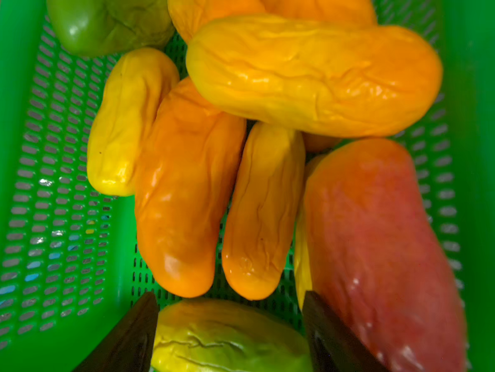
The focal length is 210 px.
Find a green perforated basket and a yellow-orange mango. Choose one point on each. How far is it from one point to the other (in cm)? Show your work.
Green perforated basket: pixel (48, 273), depth ~ 14.7 cm
Yellow-orange mango: pixel (188, 159), depth ~ 13.2 cm
Gap in the image plane ~ 12.3 cm
Depth gap = 14.7 - 13.2 = 1.5 cm
Distance = sqrt(gap in the image plane**2 + depth gap**2) = sqrt(12.3**2 + 1.5**2) = 12.4 cm
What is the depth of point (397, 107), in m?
0.090
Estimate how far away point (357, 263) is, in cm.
8.2
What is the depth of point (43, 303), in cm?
14.4
